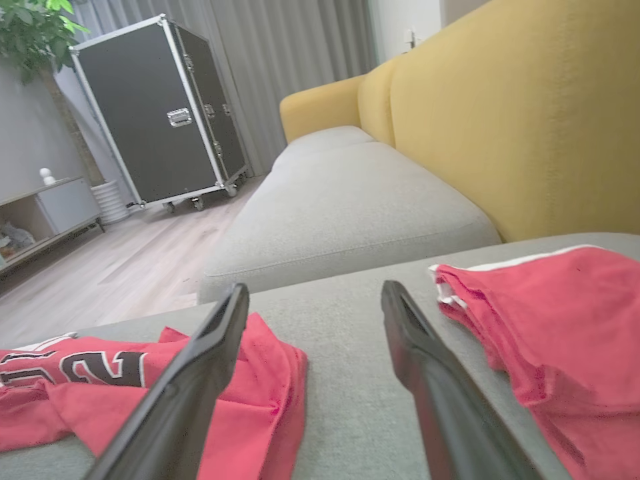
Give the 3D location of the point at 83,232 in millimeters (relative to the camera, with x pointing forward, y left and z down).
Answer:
(2950, 2175, -73)

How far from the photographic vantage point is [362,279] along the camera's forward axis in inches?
14.90

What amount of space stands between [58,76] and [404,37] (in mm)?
2928

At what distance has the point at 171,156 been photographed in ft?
8.16

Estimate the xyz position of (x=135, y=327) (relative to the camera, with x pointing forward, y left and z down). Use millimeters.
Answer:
(388, 227, 107)

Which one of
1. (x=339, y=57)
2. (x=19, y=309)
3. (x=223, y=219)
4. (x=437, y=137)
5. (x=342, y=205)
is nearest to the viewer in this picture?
(x=342, y=205)

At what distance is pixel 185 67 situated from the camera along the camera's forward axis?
2.30 metres

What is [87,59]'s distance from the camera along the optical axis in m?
2.23

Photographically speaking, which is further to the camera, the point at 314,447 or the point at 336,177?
the point at 336,177

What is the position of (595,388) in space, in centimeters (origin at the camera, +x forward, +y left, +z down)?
(15.6, -13.6, 7.3)

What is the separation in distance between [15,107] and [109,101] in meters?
0.92

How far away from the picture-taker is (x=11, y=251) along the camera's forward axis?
81.85 inches

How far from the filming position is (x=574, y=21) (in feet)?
1.35

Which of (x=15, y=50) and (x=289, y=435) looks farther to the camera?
(x=15, y=50)

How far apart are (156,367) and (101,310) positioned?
1.40 metres

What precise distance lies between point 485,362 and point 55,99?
375.4 centimetres

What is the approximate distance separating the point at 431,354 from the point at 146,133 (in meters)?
2.80

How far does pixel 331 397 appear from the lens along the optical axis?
21.5cm

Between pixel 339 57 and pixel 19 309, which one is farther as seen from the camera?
pixel 339 57

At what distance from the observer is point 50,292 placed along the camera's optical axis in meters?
1.71

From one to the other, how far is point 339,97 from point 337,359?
2.58m

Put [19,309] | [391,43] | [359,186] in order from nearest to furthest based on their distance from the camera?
[359,186] < [19,309] < [391,43]

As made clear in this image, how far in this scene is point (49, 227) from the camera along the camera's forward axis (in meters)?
2.25
